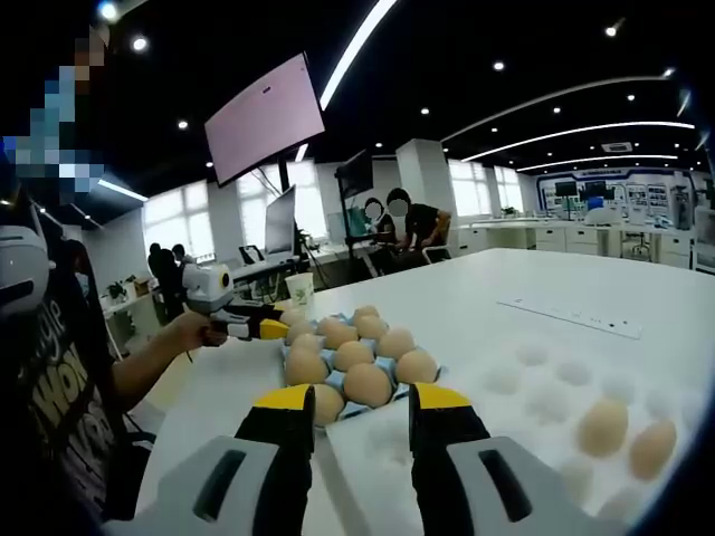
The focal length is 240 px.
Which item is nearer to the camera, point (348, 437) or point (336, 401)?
point (348, 437)

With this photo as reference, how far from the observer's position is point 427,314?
0.42 meters

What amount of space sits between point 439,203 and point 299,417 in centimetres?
452.7

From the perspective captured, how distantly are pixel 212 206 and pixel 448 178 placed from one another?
15.585 ft

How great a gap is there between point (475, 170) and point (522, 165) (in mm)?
1604

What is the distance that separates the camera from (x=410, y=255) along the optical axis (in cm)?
215.8

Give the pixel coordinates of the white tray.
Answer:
(558,385)

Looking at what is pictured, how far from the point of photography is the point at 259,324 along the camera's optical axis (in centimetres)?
31.4

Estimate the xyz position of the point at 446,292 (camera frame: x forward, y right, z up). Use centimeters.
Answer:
(52.5, 19.8, -3.6)

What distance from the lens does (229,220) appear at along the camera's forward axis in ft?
13.41

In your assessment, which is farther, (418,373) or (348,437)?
(418,373)

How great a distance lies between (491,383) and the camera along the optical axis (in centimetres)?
16.0

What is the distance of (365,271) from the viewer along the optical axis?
229.7cm

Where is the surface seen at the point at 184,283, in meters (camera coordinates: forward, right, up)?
(0.292, -0.274, -0.010)

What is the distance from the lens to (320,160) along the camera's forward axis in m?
4.48

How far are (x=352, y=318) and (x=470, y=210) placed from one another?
231.44 inches

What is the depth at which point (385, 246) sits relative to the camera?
234.3 cm

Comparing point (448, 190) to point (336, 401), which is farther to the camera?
point (448, 190)
